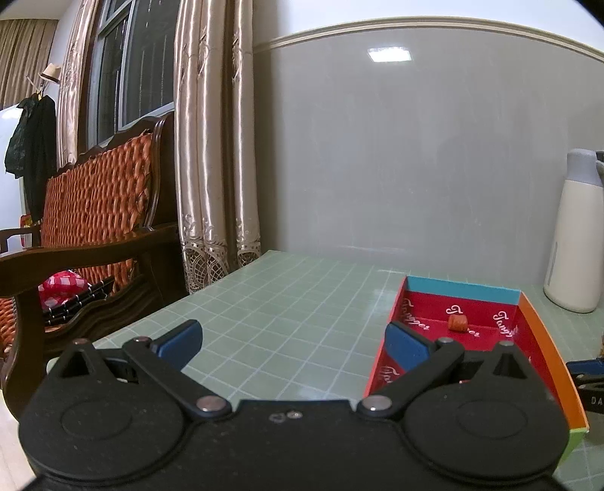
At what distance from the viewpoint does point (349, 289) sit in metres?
0.446

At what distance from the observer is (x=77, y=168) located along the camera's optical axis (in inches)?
39.92

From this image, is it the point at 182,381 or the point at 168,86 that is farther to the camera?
the point at 168,86

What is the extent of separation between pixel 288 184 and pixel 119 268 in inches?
21.23

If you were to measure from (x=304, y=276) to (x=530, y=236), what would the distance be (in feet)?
1.552

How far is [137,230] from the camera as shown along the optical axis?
0.657m

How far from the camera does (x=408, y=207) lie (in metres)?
0.542

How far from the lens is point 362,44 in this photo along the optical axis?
0.482 m

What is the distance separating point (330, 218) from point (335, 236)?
0.135 ft

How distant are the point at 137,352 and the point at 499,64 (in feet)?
2.254

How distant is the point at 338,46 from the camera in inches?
19.98

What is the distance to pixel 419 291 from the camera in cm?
33.4

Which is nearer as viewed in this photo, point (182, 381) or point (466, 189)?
point (182, 381)

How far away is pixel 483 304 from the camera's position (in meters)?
0.296

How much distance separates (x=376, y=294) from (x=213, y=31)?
0.679 metres

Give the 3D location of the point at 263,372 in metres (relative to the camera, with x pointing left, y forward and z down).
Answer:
(0.032, 0.260, 0.114)

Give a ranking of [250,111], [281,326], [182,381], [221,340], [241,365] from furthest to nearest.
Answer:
1. [250,111]
2. [281,326]
3. [221,340]
4. [241,365]
5. [182,381]

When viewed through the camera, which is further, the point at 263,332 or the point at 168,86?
the point at 168,86

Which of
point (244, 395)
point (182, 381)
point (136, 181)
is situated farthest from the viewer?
point (136, 181)

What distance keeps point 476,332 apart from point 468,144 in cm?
36.9

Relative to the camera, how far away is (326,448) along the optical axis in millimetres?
47

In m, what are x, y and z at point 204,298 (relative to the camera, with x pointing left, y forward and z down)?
(0.143, 0.421, 0.065)

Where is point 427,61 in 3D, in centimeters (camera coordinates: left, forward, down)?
(-27.3, 43.1, -40.2)
